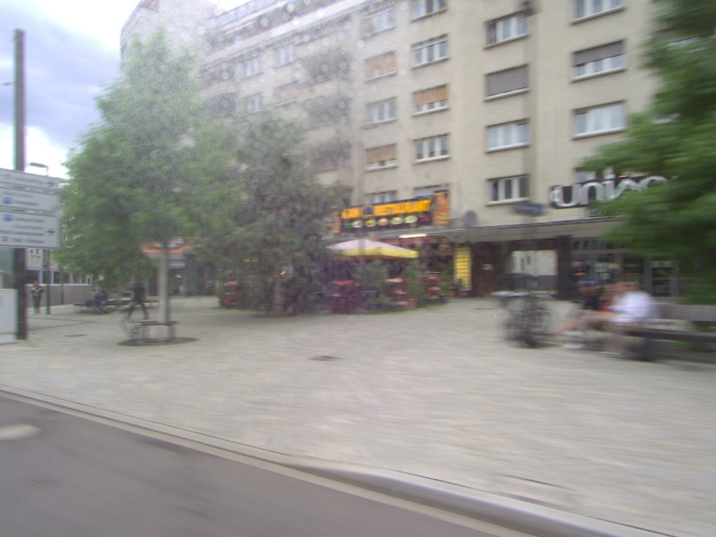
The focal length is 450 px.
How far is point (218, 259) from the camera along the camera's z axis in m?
15.1

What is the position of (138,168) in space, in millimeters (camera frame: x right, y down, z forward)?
(-4986, -2177, 10135)

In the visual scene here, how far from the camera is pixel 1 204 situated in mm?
11563

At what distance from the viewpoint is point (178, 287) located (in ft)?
118

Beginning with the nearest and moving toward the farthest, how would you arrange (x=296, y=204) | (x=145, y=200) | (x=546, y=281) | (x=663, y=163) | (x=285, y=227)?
1. (x=663, y=163)
2. (x=145, y=200)
3. (x=285, y=227)
4. (x=296, y=204)
5. (x=546, y=281)

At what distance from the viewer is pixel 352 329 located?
13.3 meters

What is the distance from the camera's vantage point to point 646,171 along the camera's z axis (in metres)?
9.38

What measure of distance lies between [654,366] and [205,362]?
7.72 m

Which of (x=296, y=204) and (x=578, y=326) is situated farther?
(x=296, y=204)

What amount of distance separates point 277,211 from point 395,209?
958 centimetres

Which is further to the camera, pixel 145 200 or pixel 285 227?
pixel 285 227

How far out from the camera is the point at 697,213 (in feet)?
26.1

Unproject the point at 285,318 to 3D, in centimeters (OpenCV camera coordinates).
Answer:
(-272, 181, 1696)

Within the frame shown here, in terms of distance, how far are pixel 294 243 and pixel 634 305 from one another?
1053 centimetres

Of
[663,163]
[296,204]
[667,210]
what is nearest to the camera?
[667,210]

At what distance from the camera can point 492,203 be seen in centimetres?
2535

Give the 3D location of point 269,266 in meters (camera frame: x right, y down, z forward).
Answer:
(-3.82, -0.08, 19.27)

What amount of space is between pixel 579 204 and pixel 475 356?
15.0 meters

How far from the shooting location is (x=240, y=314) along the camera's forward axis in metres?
19.2

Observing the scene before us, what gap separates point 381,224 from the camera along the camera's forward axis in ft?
85.8

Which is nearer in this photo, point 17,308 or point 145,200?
point 145,200

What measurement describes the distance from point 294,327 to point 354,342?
3.79m

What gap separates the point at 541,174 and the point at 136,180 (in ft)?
65.9
